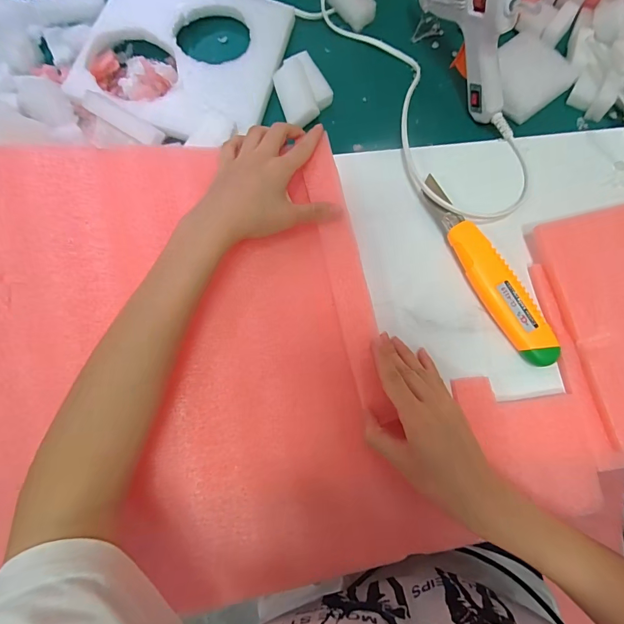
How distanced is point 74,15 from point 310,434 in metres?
0.48

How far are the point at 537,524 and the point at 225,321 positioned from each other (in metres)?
0.28

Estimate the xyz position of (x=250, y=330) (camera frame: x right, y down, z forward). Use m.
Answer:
(-0.050, 0.016, 0.321)

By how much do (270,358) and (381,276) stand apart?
0.409 ft

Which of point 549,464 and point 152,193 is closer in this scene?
point 549,464

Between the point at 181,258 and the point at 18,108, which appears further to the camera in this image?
the point at 18,108

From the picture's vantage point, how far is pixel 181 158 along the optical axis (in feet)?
1.13

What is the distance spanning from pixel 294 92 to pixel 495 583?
20.86 inches

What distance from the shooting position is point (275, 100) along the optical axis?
39.6cm

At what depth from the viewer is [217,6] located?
0.41 m

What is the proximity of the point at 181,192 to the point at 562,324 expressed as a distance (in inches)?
13.59

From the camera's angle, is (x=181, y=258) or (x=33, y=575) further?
(x=181, y=258)

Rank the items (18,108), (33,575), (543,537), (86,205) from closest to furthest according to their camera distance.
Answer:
(33,575)
(543,537)
(86,205)
(18,108)

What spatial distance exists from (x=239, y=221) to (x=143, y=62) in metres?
0.25

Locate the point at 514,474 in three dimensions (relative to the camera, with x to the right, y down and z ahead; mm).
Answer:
(161, 129, 285)

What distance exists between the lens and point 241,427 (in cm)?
30.4

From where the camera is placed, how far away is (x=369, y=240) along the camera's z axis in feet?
1.17

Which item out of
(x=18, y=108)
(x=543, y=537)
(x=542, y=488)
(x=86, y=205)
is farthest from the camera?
(x=18, y=108)

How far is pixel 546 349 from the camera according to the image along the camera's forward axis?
30.3 cm

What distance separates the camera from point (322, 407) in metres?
0.30

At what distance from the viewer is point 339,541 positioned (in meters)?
0.28

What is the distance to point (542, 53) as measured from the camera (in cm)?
37.5

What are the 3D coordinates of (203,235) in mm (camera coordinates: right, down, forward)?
(-77, -54, 278)
